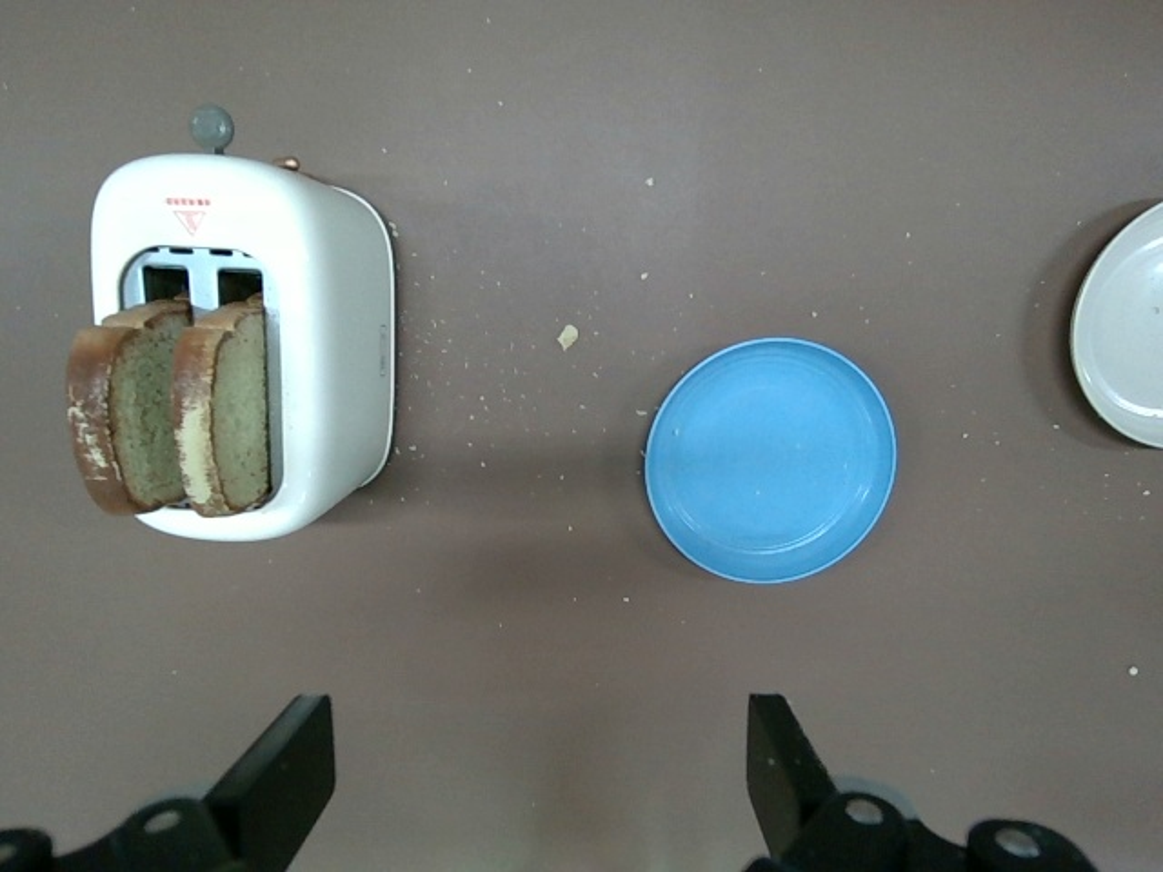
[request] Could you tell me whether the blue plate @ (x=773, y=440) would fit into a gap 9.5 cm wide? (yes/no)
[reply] No.
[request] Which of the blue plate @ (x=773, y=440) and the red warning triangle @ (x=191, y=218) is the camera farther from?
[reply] The blue plate.
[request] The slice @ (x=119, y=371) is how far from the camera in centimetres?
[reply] 33.5 cm.
